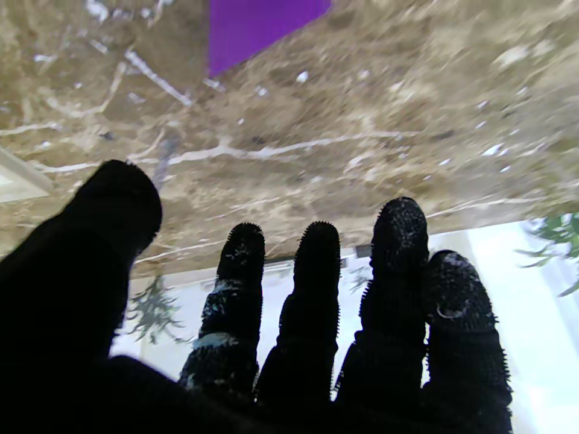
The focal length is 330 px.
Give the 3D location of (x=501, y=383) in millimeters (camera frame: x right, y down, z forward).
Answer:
(55, 43, 87)

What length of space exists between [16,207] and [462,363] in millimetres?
342

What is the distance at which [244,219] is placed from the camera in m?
0.332

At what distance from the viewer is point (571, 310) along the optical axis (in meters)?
0.327

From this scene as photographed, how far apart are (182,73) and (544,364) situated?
392mm

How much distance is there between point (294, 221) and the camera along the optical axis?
347 mm

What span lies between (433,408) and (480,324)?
25 mm

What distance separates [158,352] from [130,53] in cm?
37.8

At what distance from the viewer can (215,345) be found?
0.319 feet

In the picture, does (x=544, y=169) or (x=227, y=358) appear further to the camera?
(x=544, y=169)

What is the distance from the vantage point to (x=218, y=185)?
270mm

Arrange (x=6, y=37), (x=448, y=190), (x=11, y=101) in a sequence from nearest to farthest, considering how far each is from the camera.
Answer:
(x=6, y=37) → (x=11, y=101) → (x=448, y=190)

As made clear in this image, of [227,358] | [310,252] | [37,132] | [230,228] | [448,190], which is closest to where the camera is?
[227,358]

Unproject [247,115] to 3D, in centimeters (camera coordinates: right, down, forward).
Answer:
(-2.6, -6.2, 20.0)

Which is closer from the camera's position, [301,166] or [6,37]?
[6,37]

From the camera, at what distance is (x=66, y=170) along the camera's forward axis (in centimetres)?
23.4

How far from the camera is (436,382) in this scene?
90 millimetres

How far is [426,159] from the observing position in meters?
0.262

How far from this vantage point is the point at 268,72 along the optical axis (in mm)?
174

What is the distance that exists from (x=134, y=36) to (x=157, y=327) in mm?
379

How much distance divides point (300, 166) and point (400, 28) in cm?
11.8

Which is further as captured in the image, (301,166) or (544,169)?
(544,169)

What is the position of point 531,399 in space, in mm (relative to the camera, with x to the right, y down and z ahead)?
(223, 169, 310)
